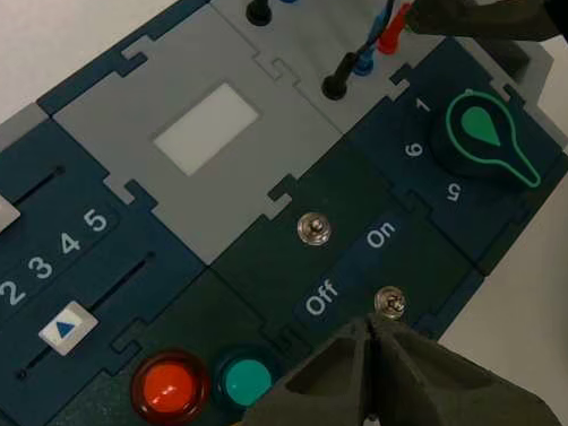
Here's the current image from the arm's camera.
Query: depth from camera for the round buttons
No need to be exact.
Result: about 21 cm
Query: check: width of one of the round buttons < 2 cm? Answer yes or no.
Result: no
